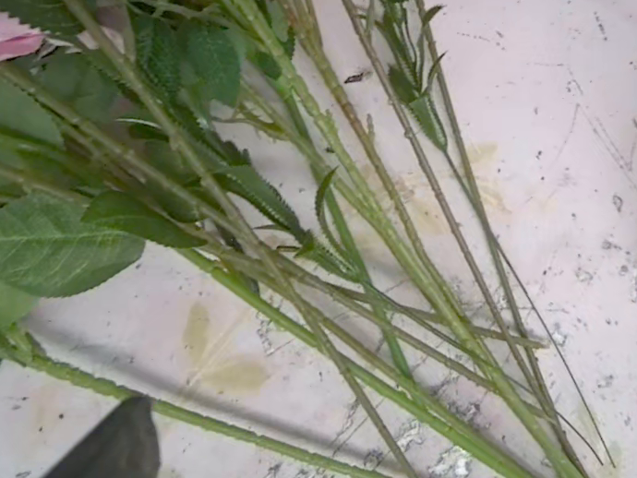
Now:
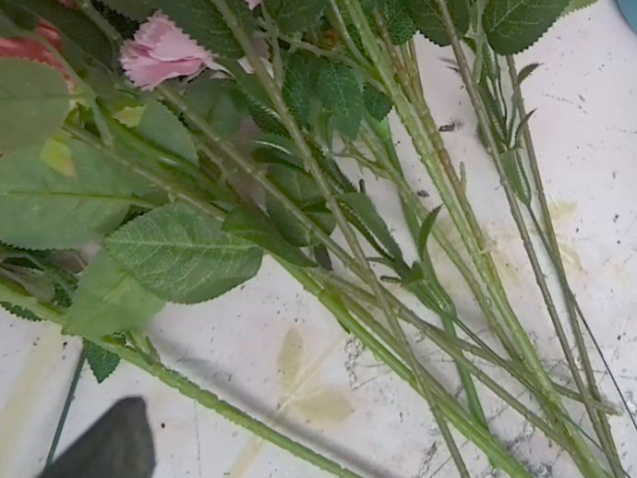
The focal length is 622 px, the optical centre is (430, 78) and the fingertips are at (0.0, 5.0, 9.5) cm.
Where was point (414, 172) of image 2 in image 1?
[314, 131]
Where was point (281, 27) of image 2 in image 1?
out of view
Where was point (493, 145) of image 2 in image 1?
[403, 93]
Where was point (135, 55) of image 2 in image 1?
out of view
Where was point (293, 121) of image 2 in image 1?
[154, 96]
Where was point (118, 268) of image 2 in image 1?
out of view
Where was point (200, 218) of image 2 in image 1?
[66, 206]
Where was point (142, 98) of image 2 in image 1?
out of view
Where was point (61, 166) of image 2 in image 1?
out of view
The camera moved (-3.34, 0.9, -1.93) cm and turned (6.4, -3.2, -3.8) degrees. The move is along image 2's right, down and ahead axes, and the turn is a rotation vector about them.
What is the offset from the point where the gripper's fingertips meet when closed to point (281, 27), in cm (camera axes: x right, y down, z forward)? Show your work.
Same point in image 1: out of view, so can't triangulate
Depth by eye ≈ 23.6 cm
Right of the camera = (x - centre x) * depth / focal length = (281 - 430) * 23.6 / 622 = -5.7 cm
Down from the camera = (y - centre y) * depth / focal length = (27 - 78) * 23.6 / 622 = -1.9 cm
Offset = (right, down, depth) - fingertips = (-5.7, -1.9, 23.6) - (0.0, 5.0, 9.5) = (-5.7, -6.9, 14.1) cm
Between the fingers? no
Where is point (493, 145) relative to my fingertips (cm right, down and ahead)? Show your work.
Same point in image 1: (403, 93)
Lens distortion: small
Corrected for the turn = (403, 93) rotated by (-6.4, 3.2, 3.8) degrees = (434, 162)
Parallax in x = 434 - 493 = -59 px
Pixels from centre = 434 - 430 = 4 px
Depth = (focal length * move right - pixels from centre * move ahead) / parallax = (622 * (-3.34) - 4 * (-1.93)) / (-59) = (-2077.48 - (-7.72)) / (-59) = -2069.76 / (-59) = 35.1 cm
Right of the camera ≈ 3.6 cm
Down from the camera ≈ 3.5 cm
Offset = (right, down, depth) - fingertips = (3.6, 3.5, 35.1) - (0.0, 5.0, 9.5) = (3.6, -1.5, 25.6) cm
Between the fingers? no
